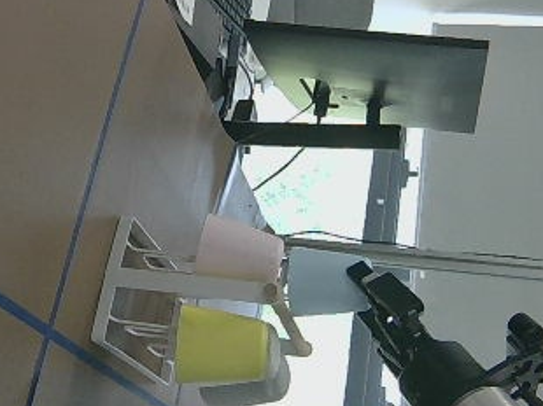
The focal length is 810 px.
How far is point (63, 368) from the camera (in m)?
0.739
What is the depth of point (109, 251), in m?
0.820
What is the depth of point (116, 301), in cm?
84.0
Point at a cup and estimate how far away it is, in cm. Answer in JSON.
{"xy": [235, 251], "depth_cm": 80.8}
